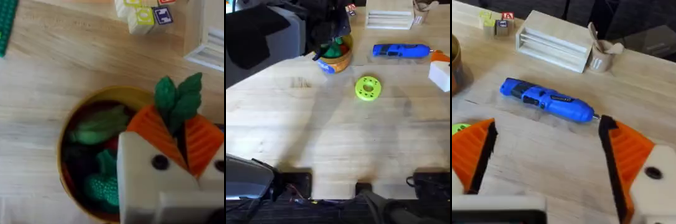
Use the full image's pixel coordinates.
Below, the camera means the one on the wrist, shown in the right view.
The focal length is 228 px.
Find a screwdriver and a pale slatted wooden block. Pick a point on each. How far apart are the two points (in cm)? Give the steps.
Screwdriver: pixel (548, 99), depth ~ 47.2 cm
Pale slatted wooden block: pixel (555, 40), depth ~ 56.0 cm
Difference in the image plane ~ 14.9 cm
Depth difference = 56.0 - 47.2 = 8.8 cm
Straight-line distance = sqrt(difference in the image plane**2 + depth difference**2) = sqrt(14.9**2 + 8.8**2) = 17.3 cm
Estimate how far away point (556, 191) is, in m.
0.420
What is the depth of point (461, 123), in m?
0.454
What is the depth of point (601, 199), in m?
0.422
